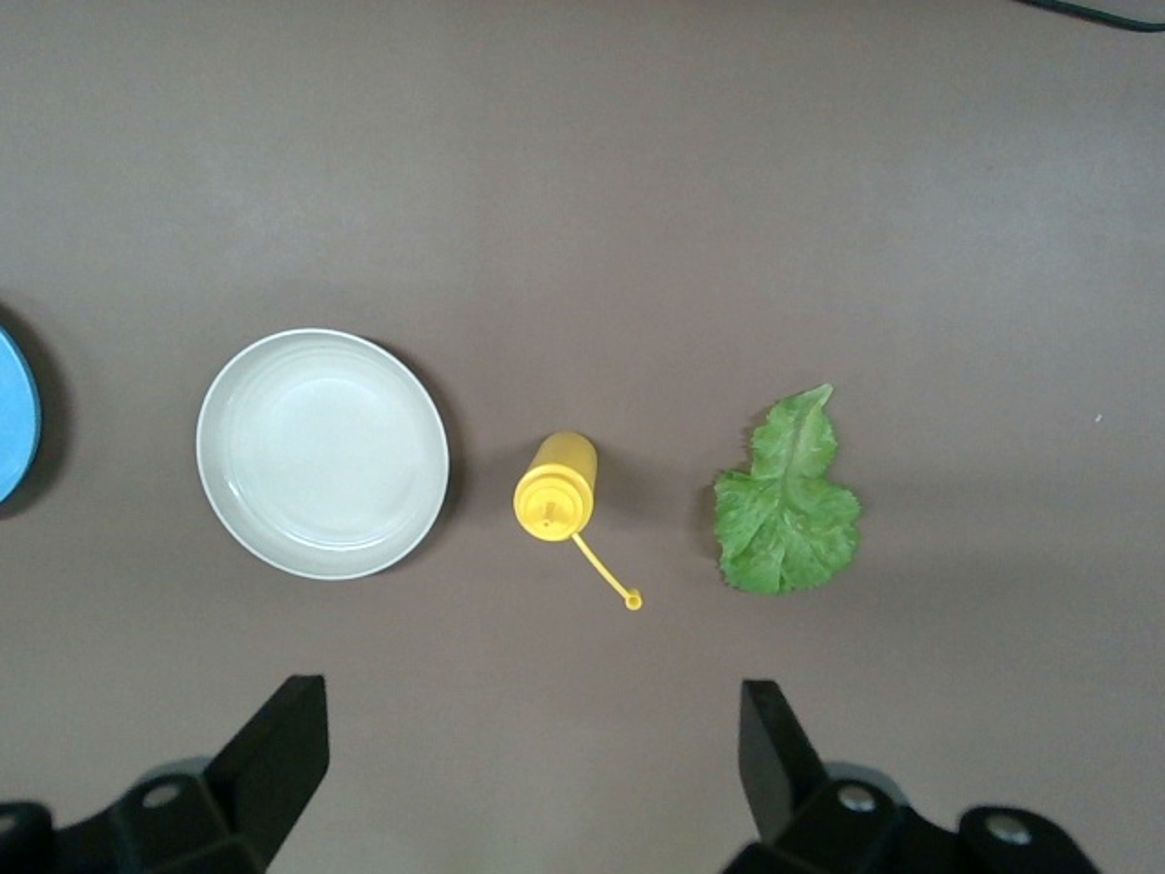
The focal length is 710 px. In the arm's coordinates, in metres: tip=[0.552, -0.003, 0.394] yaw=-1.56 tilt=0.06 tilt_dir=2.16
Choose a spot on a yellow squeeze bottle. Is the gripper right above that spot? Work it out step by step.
Yellow squeeze bottle: at (556, 490)
Spot straight below the gripper: (593, 447)
Gap right in the picture ≈ -0.017 m
Gap up in the picture ≈ -0.007 m
Picture right, in the arm's axes = (cos(yaw), sin(yaw)) = (cos(-1.56), sin(-1.56)) = (0.011, -1.000)
Picture up, in the arm's axes = (-sin(yaw), cos(yaw)) = (1.000, 0.011)
Move = gap right × picture right + gap up × picture up = -0.017 × (0.011, -1.000) + (-0.007) × (1.000, 0.011) = (-0.007, 0.017) m
Goal = tip + move = (0.552, -0.003) + (-0.007, 0.017) = (0.545, 0.014) m
Length of the move = √((-0.007)² + 0.017²) = 0.018 m
Lined up (within 0.02 m)? 0.018 < 0.02, so yes
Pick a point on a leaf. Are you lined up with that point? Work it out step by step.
Leaf: at (787, 532)
Spot straight below the gripper: (593, 447)
Gap right in the picture ≈ 0.149 m
Gap up in the picture ≈ -0.071 m
Picture right, in the arm's axes = (cos(yaw), sin(yaw)) = (cos(-1.56), sin(-1.56)) = (0.011, -1.000)
Picture up, in the arm's axes = (-sin(yaw), cos(yaw)) = (1.000, 0.011)
Move = gap right × picture right + gap up × picture up = 0.149 × (0.011, -1.000) + (-0.071) × (1.000, 0.011) = (-0.069, -0.150) m
Goal = tip + move = (0.552, -0.003) + (-0.069, -0.150) = (0.483, -0.153) m
Length of the move = √((-0.069)² + (-0.150)²) = 0.165 m
Lined up (within 0.02 m)? 0.165 ≥ 0.02, so no
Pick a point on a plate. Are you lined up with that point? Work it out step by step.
Plate: at (321, 432)
Spot straight below the gripper: (593, 447)
Gap right in the picture ≈ -0.217 m
Gap up in the picture ≈ 0.008 m
Picture right, in the arm's axes = (cos(yaw), sin(yaw)) = (cos(-1.56), sin(-1.56)) = (0.011, -1.000)
Picture up, in the arm's axes = (-sin(yaw), cos(yaw)) = (1.000, 0.011)
Move = gap right × picture right + gap up × picture up = -0.217 × (0.011, -1.000) + 0.008 × (1.000, 0.011) = (0.006, 0.217) m
Goal = tip + move = (0.552, -0.003) + (0.006, 0.217) = (0.558, 0.214) m
Length of the move = √(0.006² + 0.217²) = 0.217 m
Lined up (within 0.02 m)? 0.217 ≥ 0.02, so no
